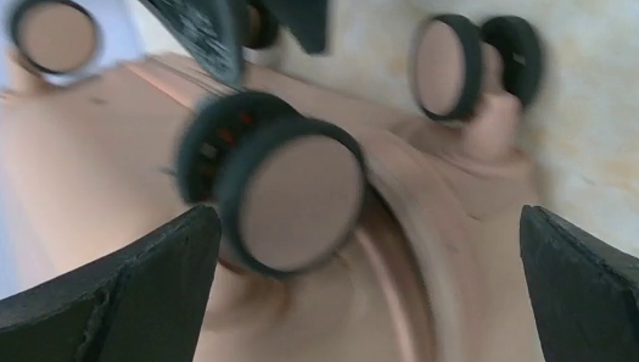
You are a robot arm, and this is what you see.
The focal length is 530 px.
<question>What's the as-the-crow-flies distance from the surface at (376,295) to the surface at (314,70)?
(A) 25.1 cm
(B) 41.2 cm</question>
<answer>A</answer>
<question>Please tell me the depth of the surface at (443,220) as seen from the camera.
(A) 13.2 cm
(B) 21.6 cm</question>
<answer>B</answer>
<question>Work out how far the surface at (124,289) is from the camera's viewpoint.
(A) 9.8 cm
(B) 20.7 cm</question>
<answer>A</answer>
<question>Pick the nearer of the surface at (314,70) and the surface at (597,24).
(A) the surface at (314,70)
(B) the surface at (597,24)</question>
<answer>B</answer>
<question>Depth reading at the surface at (34,210)?
(A) 29.1 cm
(B) 18.3 cm</question>
<answer>A</answer>
<question>quick q: the surface at (371,201) under 10 cm from the cam?
(A) Yes
(B) No</question>
<answer>B</answer>
